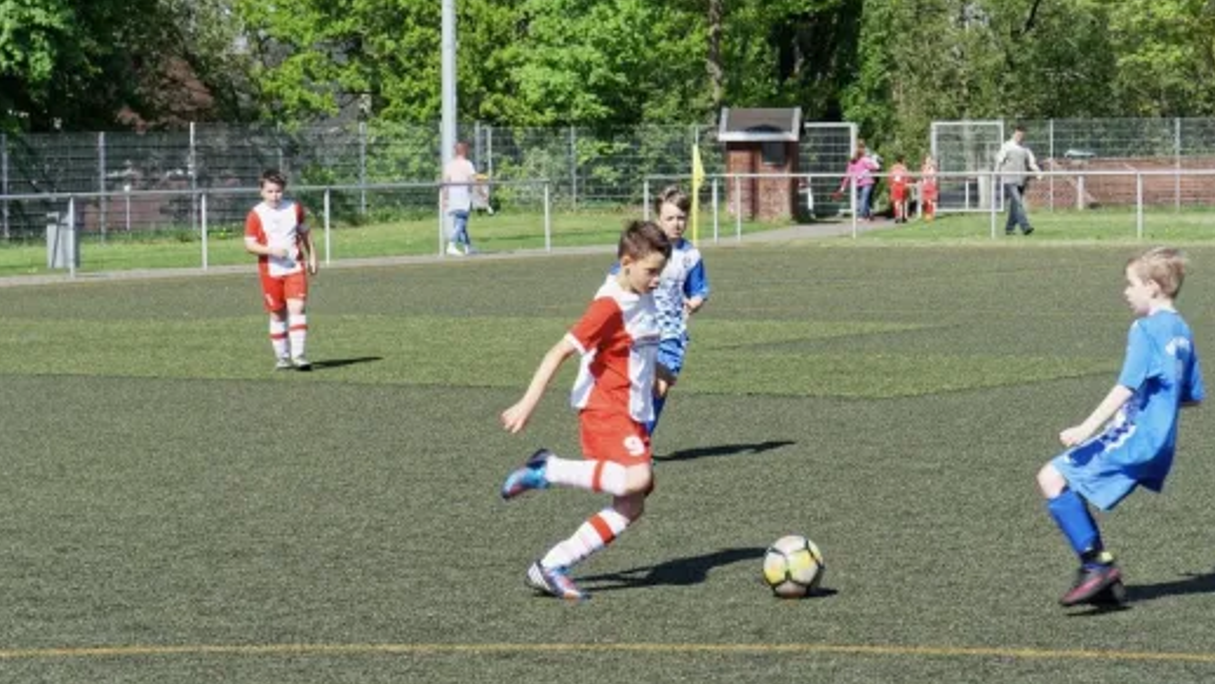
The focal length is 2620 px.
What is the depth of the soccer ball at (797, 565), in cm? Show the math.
Edges: (793, 534), (793, 597)
True span ≈ 25.0 cm
Apparent span = 597 − 534 = 63 px
Distance = focal length × true span / apparent span = 2620 × 25.0 / 63 = 1039.7 cm
